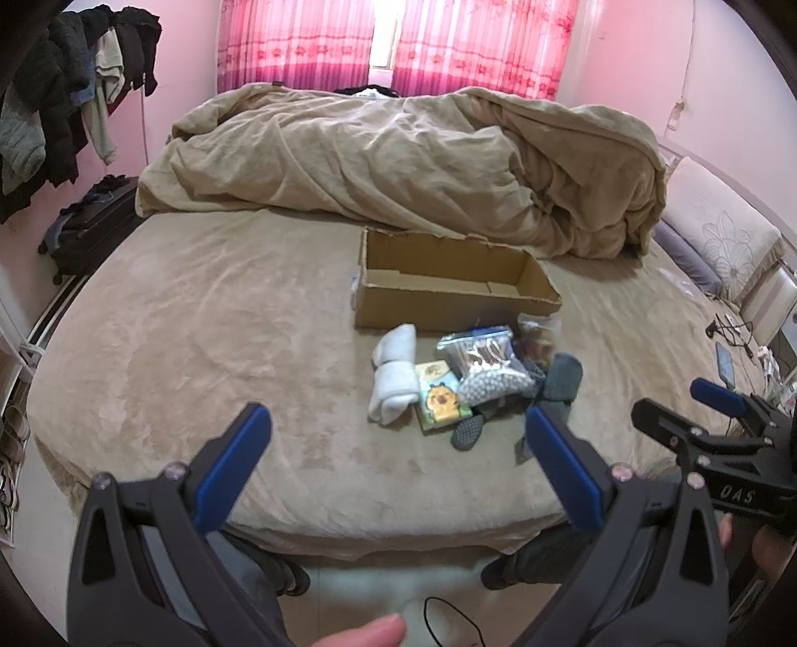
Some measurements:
How far are the crumpled tan duvet located at <409, 164> and the cartoon animal located at <441, 398> from each other?
Answer: Roughly 0.400 m.
Looking at the picture, what's the actual width of the rolled white towel located at <394, 381>?
Answer: It measures about 0.041 m.
Need to know how long the rolled white towel located at <394, 381> is before moving on.
Answer: I'd put the rolled white towel located at <394, 381> at 0.095 m.
Need depth of the rolled white towel located at <394, 381> from the camera.
Answer: Somewhere near 0.267 m.
